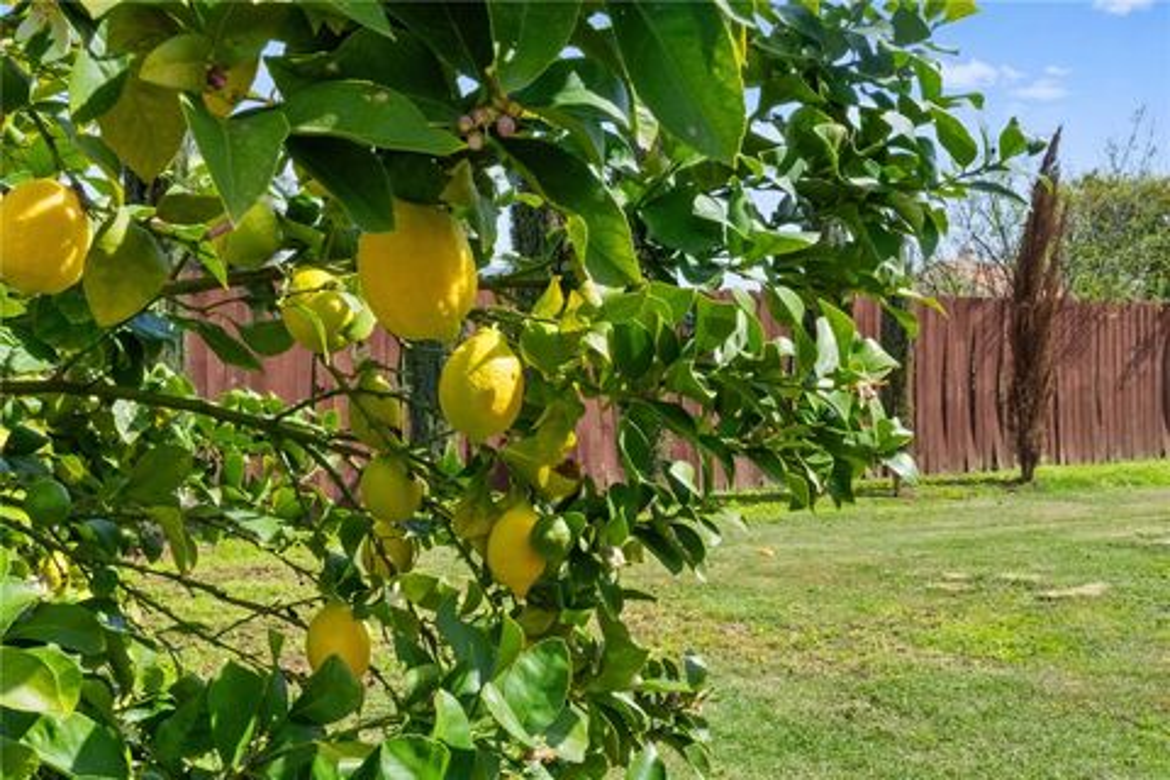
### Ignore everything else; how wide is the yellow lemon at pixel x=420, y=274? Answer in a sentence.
A grasp on the yellow lemon at pixel x=420, y=274 requires a jaw opening of about 0.07 metres.

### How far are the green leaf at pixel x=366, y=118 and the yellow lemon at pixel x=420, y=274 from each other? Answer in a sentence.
The yellow lemon at pixel x=420, y=274 lies at a distance from the green leaf at pixel x=366, y=118 of about 0.25 metres.

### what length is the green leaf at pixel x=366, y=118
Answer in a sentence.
In real life, the green leaf at pixel x=366, y=118 is about 0.09 metres long.

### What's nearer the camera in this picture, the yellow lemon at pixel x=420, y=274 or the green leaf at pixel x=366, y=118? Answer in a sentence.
From the camera's viewpoint, the closer of the yellow lemon at pixel x=420, y=274 and the green leaf at pixel x=366, y=118 is the green leaf.

